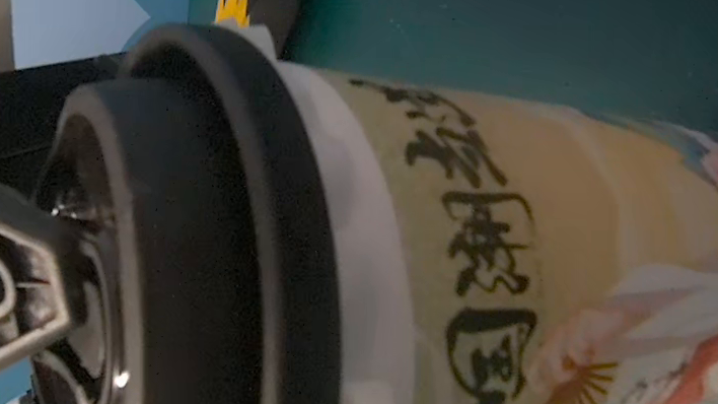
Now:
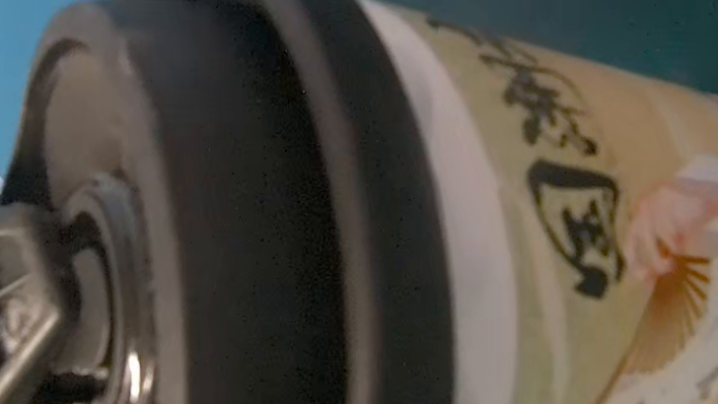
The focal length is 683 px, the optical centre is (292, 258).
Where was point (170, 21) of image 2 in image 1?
moved
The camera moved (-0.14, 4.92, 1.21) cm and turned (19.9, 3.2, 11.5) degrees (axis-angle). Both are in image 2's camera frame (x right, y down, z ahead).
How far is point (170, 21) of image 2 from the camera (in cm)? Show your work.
Same point in image 1: it moved, so can't triangulate
Depth ≈ 7.2 cm
